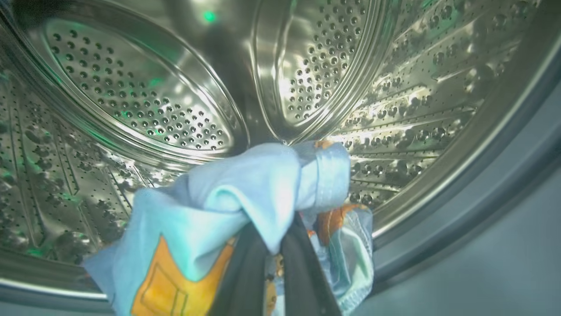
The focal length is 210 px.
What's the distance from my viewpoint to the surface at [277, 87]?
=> 35.3 cm
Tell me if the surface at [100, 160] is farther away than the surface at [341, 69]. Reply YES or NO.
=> NO
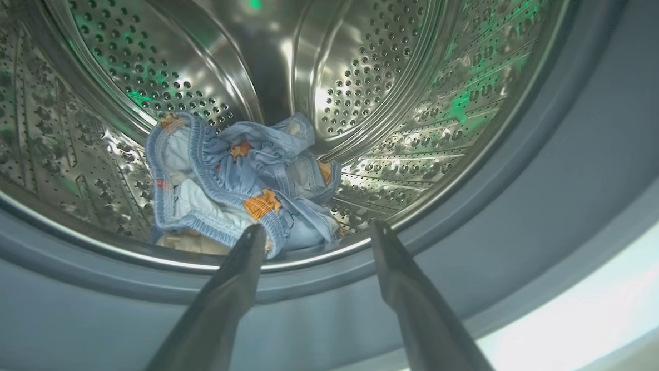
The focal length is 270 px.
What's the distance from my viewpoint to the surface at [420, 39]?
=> 40.2 cm
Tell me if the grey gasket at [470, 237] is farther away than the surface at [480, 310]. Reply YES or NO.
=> YES
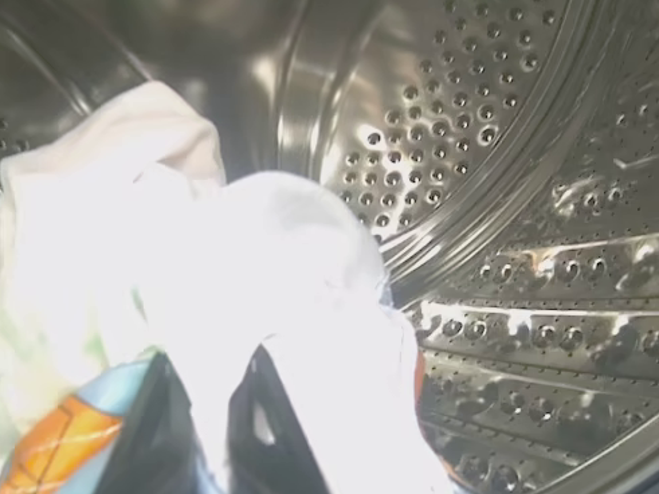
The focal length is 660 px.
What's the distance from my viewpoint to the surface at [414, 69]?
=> 43.3 cm
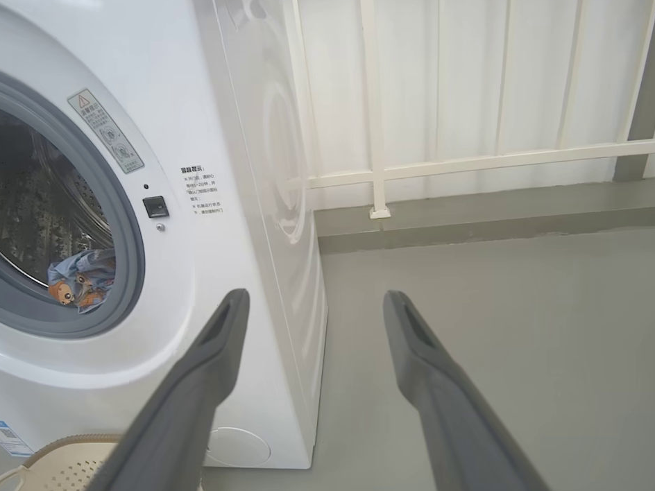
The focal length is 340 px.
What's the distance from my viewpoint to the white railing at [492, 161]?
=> 116.9 cm
